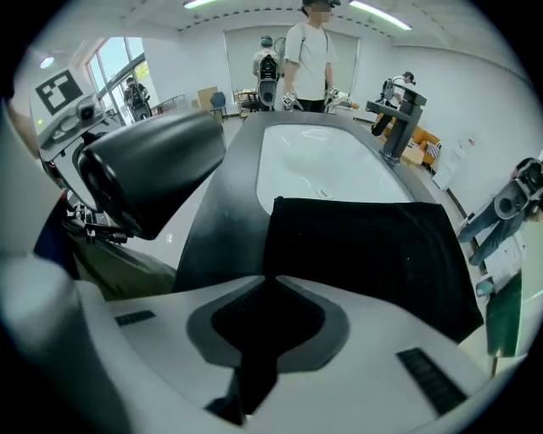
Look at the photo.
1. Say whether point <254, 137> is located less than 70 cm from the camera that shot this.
Yes.
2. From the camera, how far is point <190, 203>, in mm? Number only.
1519
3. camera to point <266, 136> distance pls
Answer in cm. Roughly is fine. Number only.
34
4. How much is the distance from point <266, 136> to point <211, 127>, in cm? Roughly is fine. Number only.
30
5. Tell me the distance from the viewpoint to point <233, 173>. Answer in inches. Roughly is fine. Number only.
9
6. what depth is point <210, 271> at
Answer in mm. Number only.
121
